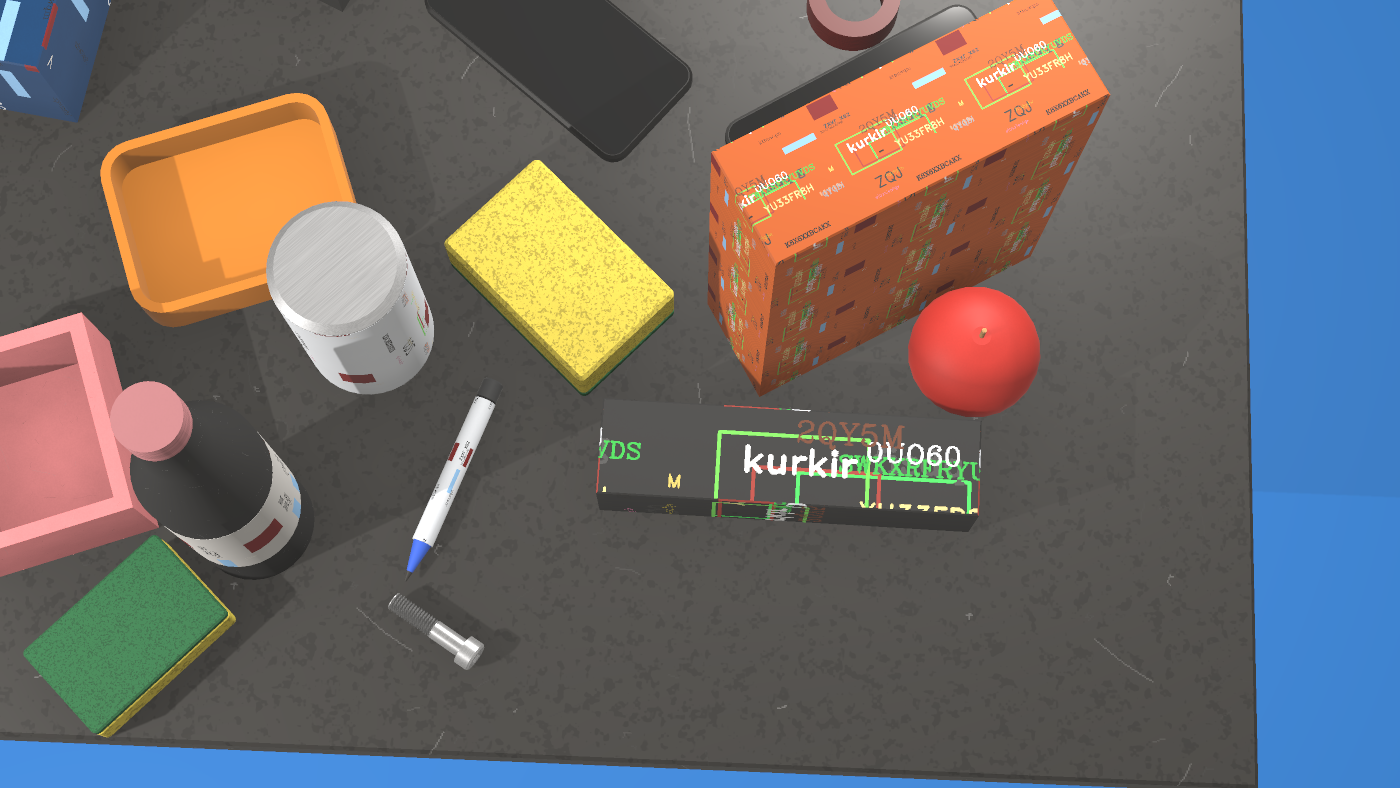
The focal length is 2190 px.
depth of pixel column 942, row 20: 46 inches.
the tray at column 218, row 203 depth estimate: 46 inches.
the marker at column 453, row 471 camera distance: 44 inches.
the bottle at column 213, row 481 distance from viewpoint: 38 inches.
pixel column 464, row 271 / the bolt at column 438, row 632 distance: 7 inches.
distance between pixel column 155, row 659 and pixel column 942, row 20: 21 inches.
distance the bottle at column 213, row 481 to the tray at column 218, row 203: 10 inches.
